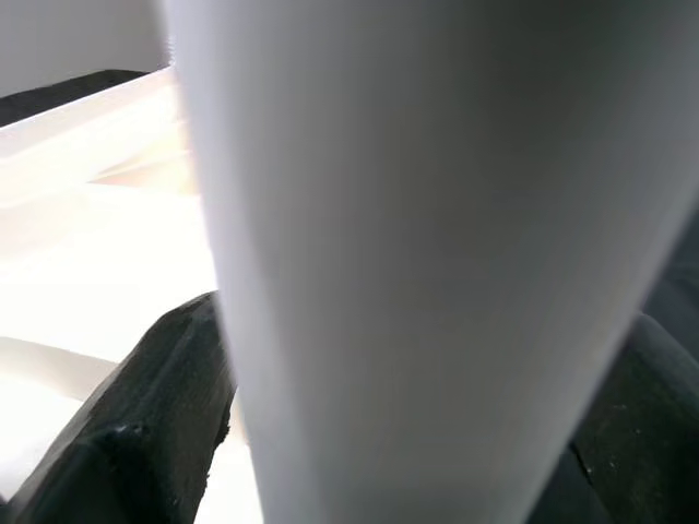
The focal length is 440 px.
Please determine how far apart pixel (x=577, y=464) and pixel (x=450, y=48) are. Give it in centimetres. Approximately 7.3 centimeters.
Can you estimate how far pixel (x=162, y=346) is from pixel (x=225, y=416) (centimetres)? Approximately 1.8 centimeters.
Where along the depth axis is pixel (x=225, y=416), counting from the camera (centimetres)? Approximately 7.7 centimeters.
